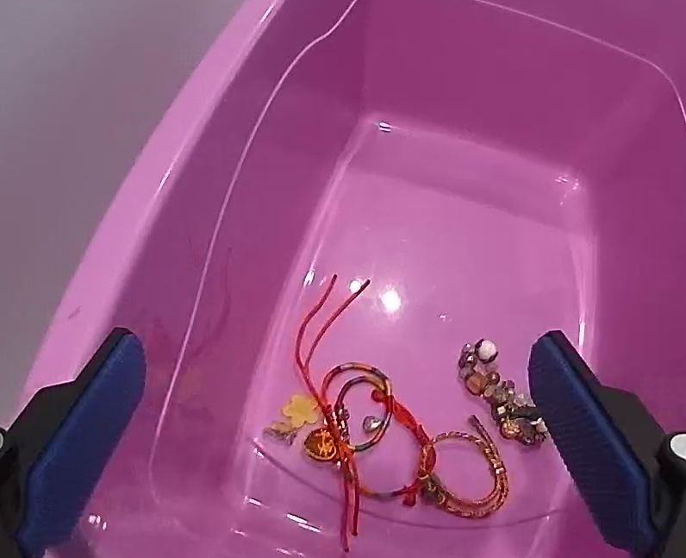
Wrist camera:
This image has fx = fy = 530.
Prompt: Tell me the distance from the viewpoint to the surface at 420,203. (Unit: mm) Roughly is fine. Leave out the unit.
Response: 361

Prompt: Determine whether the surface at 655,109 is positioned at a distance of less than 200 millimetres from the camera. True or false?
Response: false

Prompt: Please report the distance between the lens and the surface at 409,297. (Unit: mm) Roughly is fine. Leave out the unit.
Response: 329

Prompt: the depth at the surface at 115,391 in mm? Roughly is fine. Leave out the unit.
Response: 100

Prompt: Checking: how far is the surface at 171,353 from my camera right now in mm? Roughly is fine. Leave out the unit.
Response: 169

